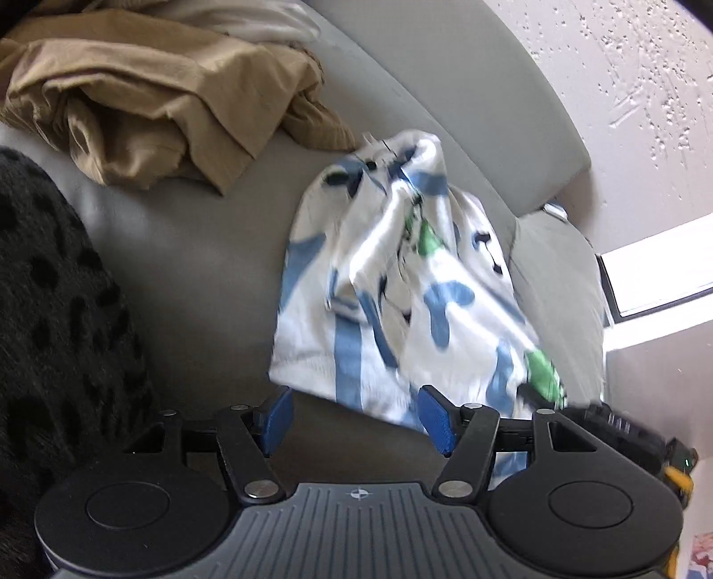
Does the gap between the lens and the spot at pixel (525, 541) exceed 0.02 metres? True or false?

True.

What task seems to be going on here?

The gripper seems to be picking up or tidying clothes on a sofa.

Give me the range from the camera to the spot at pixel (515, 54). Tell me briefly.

Depth: 0.439 metres.

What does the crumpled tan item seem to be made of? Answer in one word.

Fabric

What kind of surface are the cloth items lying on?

A grey sofa seat

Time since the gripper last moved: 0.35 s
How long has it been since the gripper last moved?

0.35 seconds

